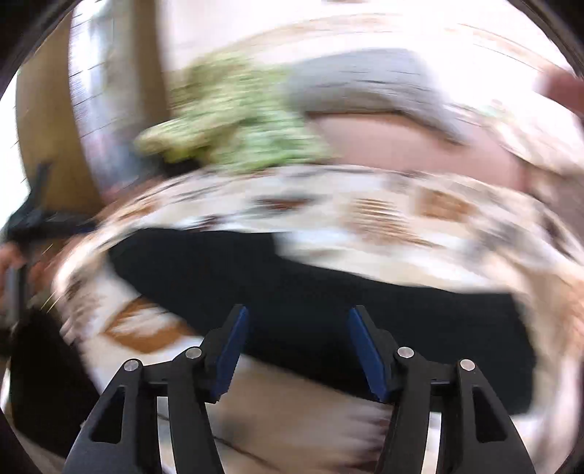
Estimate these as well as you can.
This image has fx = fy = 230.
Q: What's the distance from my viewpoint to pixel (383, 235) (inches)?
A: 11.9
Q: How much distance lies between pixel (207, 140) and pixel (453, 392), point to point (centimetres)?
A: 70.4
